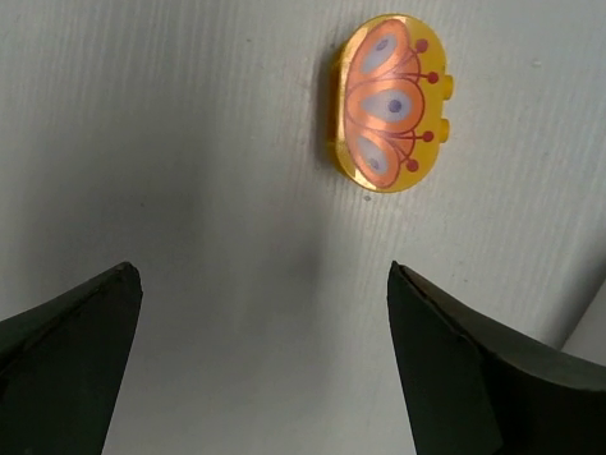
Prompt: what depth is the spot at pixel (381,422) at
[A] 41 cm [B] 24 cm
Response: [B] 24 cm

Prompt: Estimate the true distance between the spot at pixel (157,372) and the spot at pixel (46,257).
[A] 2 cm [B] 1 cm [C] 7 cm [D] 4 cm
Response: [C] 7 cm

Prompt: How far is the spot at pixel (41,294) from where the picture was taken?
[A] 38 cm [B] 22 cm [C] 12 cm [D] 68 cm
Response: [B] 22 cm

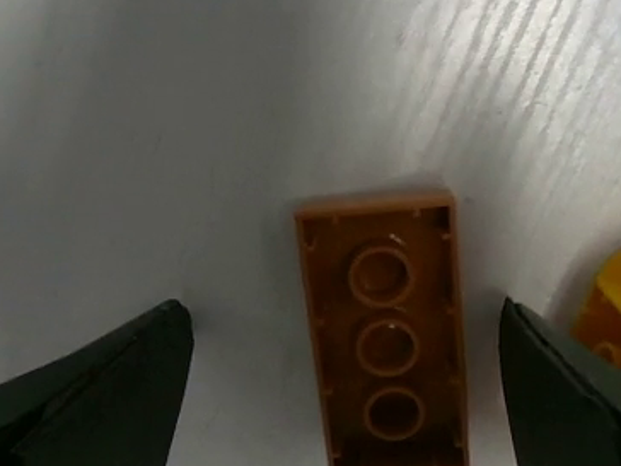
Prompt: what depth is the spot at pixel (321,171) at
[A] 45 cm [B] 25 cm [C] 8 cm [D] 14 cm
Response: [D] 14 cm

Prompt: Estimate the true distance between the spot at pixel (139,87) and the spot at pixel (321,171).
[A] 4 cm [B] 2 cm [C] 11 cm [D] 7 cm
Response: [A] 4 cm

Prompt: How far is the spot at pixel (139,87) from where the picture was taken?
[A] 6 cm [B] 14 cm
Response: [B] 14 cm

